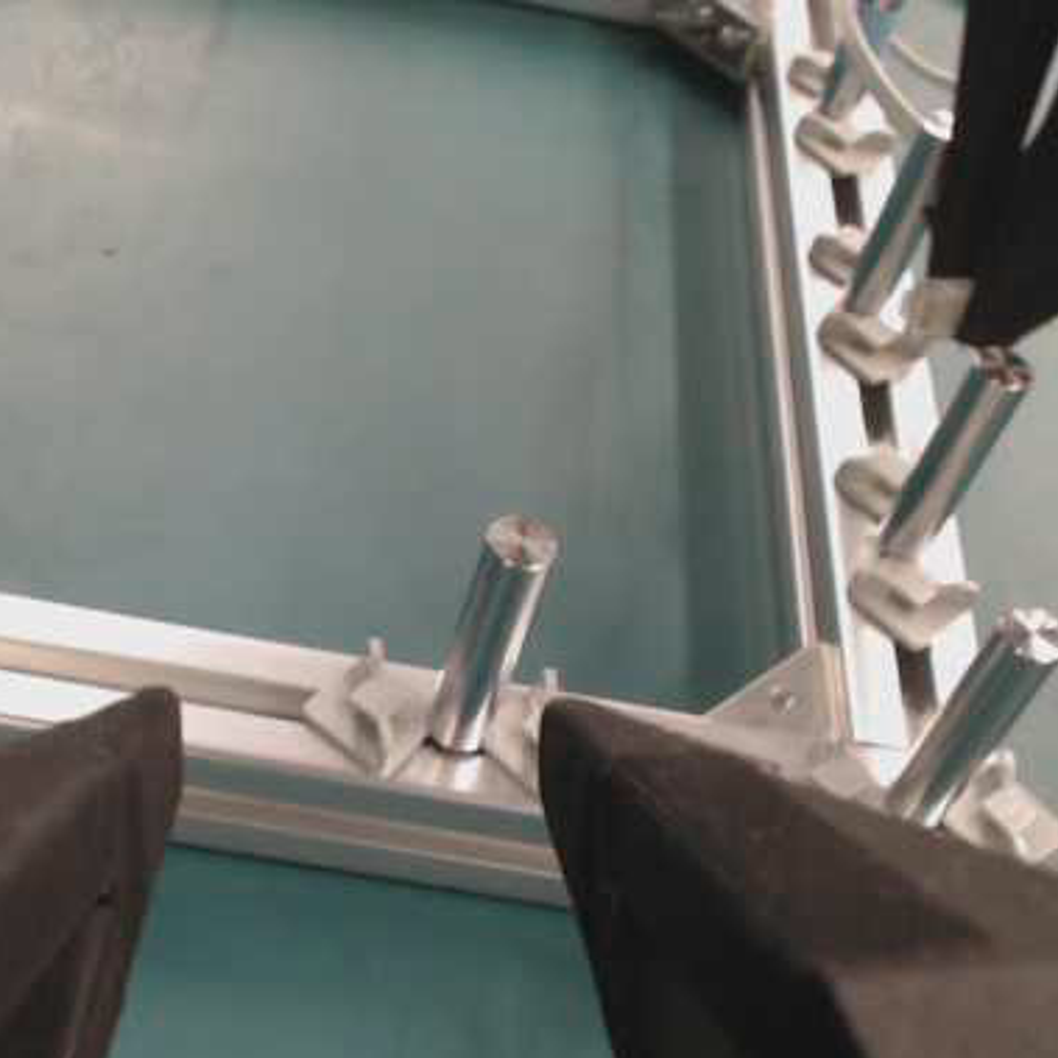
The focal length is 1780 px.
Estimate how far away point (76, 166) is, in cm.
47.6
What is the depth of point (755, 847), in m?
0.100
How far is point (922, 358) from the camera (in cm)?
43.3
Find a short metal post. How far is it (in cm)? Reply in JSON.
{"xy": [520, 551], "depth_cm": 29.3}
